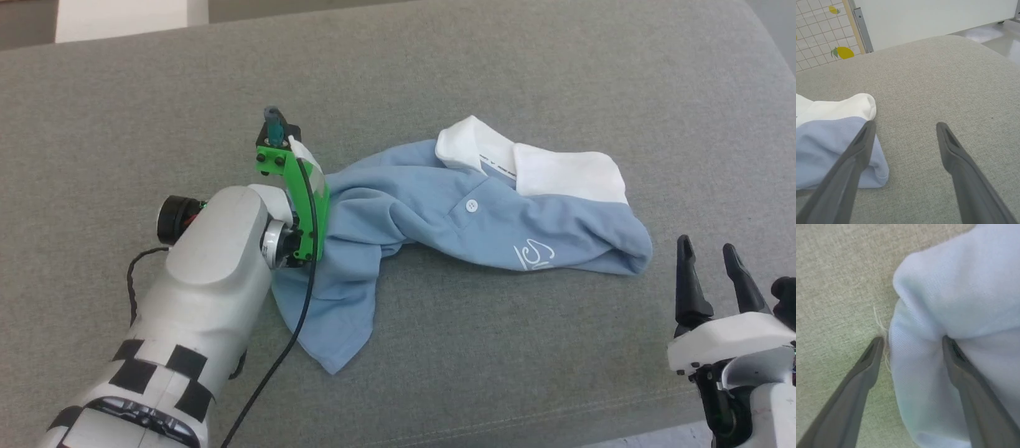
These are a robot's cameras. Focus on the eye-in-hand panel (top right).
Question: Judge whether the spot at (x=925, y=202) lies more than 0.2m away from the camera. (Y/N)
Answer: N.

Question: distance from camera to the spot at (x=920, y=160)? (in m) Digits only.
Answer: 0.169

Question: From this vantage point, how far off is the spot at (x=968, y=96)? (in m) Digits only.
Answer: 0.238

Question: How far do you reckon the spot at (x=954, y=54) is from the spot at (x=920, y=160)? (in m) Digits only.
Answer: 0.258

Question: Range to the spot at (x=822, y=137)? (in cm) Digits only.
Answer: 15.5

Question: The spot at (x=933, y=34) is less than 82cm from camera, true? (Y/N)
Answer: N.

